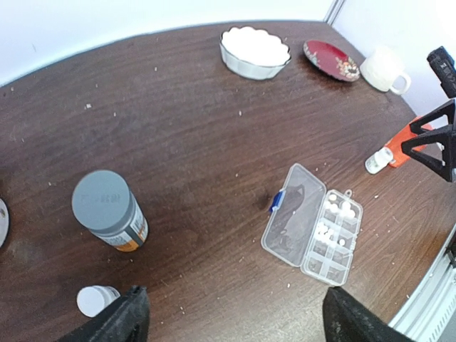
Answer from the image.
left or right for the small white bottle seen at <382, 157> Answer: Right
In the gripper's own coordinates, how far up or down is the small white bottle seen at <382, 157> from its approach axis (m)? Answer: Down 0.026 m
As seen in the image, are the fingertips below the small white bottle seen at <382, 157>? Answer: Yes
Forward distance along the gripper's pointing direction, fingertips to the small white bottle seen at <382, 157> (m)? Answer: 0.273 m
